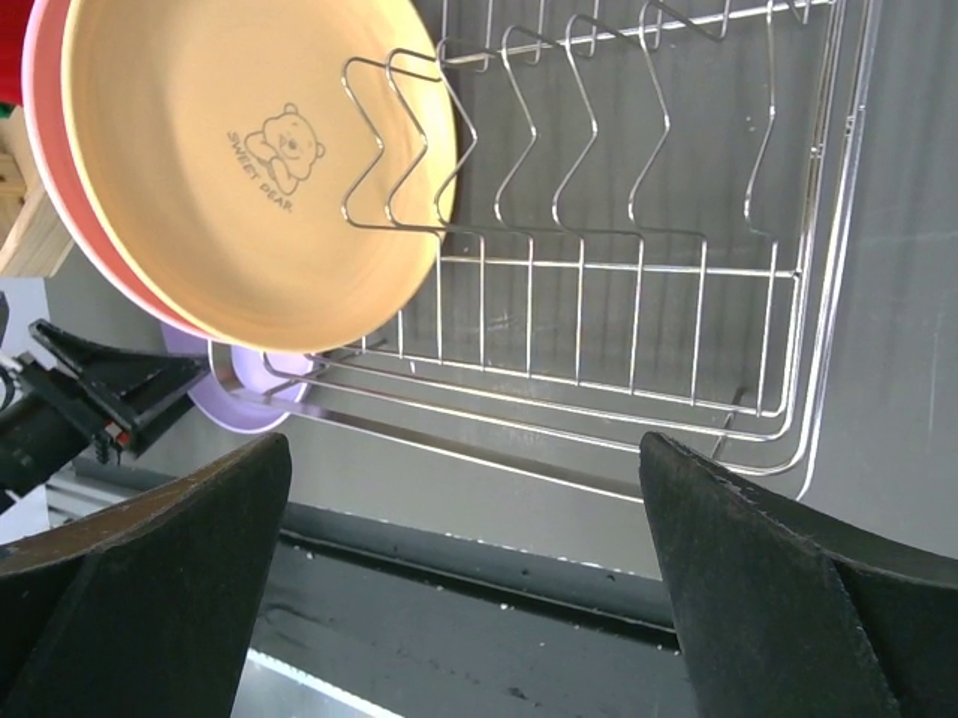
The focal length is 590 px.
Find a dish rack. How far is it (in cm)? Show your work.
Pixel: (636, 277)
Edges: (346, 191), (844, 263)
Span in the image = sqrt((844 - 346)^2 + (263 - 191)^2) = 503 px
Physical span ≈ 23.9 cm
Depth = focal length * physical span / span in the image = 590 * 23.9 / 503 = 28.0 cm
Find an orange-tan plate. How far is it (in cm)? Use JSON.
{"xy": [220, 141], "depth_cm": 25.7}
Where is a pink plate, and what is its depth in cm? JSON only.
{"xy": [51, 26], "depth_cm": 21.3}
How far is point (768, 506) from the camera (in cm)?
9.6
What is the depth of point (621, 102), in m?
0.302
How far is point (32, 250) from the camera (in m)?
0.610
